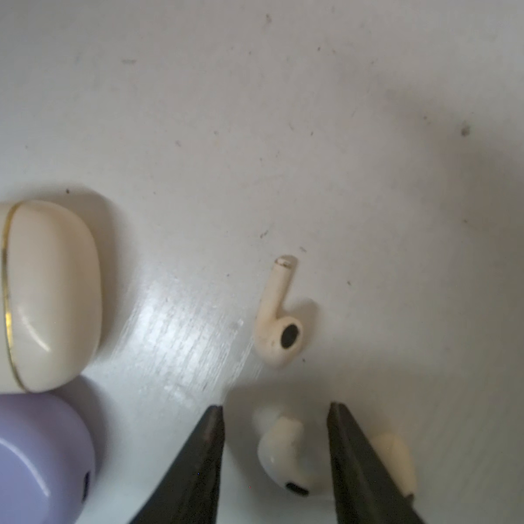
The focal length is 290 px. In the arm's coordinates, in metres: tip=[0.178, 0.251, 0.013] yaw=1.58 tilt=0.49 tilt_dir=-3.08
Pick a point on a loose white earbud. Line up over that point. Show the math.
Loose white earbud: at (284, 454)
Going straight down, the gripper lands at: (273, 413)
Error right in the image: about 0.004 m
Error up in the image: about -0.012 m
Image right, in the arm's axes = (cos(yaw), sin(yaw)) = (cos(1.58), sin(1.58)) = (-0.009, 1.000)
Image up, in the arm's axes = (-sin(yaw), cos(yaw)) = (-1.000, -0.009)
Move = error right * image right + error up * image up = 0.004 * (-0.009, 1.000) + (-0.012) * (-1.000, -0.009) = (0.012, 0.004) m
Target = tip + move = (0.178, 0.251) + (0.012, 0.004) = (0.190, 0.255) m
Length of the move = sqrt(0.012^2 + 0.004^2) = 0.013 m
Lined up to begin with (within 0.02 m)? 0.013 < 0.02, so yes
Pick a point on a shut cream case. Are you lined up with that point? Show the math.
Shut cream case: at (14, 295)
Going straight down, the gripper lands at: (273, 413)
Error right in the image: about -0.070 m
Error up in the image: about 0.040 m
Image right, in the arm's axes = (cos(yaw), sin(yaw)) = (cos(1.58), sin(1.58)) = (-0.009, 1.000)
Image up, in the arm's axes = (-sin(yaw), cos(yaw)) = (-1.000, -0.009)
Move = error right * image right + error up * image up = -0.070 * (-0.009, 1.000) + 0.040 * (-1.000, -0.009) = (-0.039, -0.070) m
Target = tip + move = (0.178, 0.251) + (-0.039, -0.070) = (0.139, 0.181) m
Length of the move = sqrt((-0.039)^2 + (-0.070)^2) = 0.080 m
Lined up (within 0.02 m)? 0.080 >= 0.02, so no
